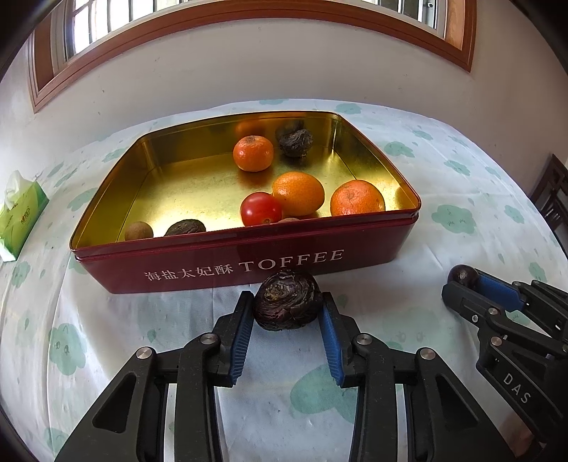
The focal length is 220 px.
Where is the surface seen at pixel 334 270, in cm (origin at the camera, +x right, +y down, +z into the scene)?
(3.2, 1.9, 14.0)

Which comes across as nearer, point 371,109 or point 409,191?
point 409,191

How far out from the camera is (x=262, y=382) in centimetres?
9.8

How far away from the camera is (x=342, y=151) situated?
23.1cm

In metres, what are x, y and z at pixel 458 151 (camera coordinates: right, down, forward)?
(0.357, -0.184, 0.319)

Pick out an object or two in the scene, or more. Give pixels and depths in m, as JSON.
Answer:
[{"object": "red tin", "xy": [249, 263], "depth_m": 0.118}, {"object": "wrinkled passion fruit", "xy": [288, 300], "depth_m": 0.105}, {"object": "tomato", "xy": [261, 209], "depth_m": 0.144}, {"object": "cloth", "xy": [444, 178], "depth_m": 0.236}, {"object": "small brown fruit", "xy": [138, 231], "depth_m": 0.137}]

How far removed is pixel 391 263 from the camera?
0.485ft

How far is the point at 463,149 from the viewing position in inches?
13.31

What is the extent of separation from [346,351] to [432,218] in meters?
0.177

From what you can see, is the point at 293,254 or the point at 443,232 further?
the point at 443,232

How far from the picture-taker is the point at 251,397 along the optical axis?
0.302 ft

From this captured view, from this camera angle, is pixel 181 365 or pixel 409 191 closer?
pixel 181 365

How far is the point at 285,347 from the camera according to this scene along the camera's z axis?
0.112 meters

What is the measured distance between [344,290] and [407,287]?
0.158 feet

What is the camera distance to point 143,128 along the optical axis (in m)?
0.343

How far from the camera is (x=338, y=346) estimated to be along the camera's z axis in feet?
0.247

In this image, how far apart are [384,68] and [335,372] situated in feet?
2.304

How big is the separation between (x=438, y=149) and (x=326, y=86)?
34.6 centimetres
